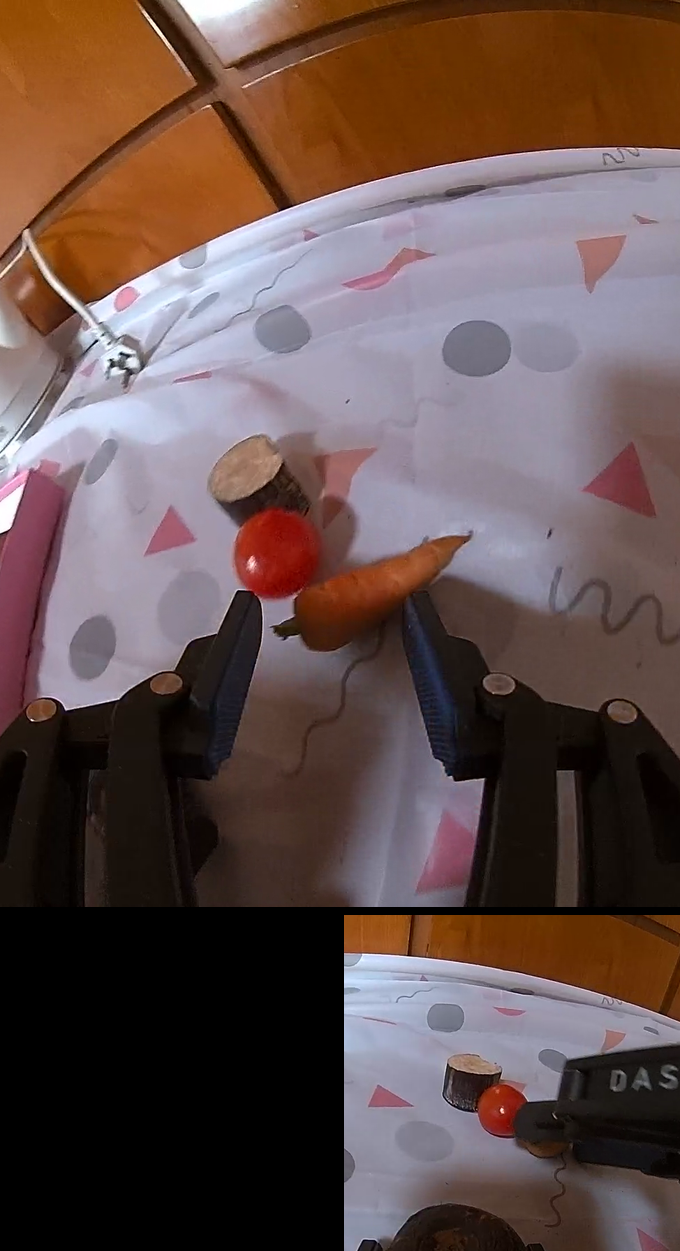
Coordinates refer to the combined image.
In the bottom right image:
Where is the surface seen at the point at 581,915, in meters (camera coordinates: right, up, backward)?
(0.100, 0.229, -0.421)

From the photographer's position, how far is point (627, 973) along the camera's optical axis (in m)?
0.476

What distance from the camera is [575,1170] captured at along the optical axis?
182 mm

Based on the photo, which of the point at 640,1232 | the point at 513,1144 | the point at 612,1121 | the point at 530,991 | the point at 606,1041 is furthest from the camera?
the point at 530,991

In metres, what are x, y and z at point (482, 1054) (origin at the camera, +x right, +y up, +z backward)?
(-0.022, 0.022, -0.267)

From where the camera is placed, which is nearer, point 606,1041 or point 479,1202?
point 479,1202

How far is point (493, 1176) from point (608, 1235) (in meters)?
0.063

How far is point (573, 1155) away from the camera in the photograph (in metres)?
0.192

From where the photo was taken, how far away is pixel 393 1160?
14.7cm

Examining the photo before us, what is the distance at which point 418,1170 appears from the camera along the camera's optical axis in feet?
0.482

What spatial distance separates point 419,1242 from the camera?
0.096 meters

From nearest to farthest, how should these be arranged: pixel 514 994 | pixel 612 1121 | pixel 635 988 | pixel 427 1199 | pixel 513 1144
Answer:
1. pixel 612 1121
2. pixel 427 1199
3. pixel 513 1144
4. pixel 514 994
5. pixel 635 988

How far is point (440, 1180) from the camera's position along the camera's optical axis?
0.146 meters

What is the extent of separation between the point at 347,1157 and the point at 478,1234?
0.076 metres

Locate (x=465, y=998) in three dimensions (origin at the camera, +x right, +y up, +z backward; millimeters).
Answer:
(-45, 89, -351)

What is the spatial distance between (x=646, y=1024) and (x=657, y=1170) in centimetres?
36.9

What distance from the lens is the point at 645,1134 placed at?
8.6cm

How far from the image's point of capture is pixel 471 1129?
0.186 metres

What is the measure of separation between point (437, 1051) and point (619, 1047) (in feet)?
0.612

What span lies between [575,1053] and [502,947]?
0.195 meters

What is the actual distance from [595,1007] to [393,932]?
0.909 ft

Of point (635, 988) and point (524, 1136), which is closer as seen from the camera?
point (524, 1136)

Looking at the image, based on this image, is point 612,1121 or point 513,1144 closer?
point 612,1121
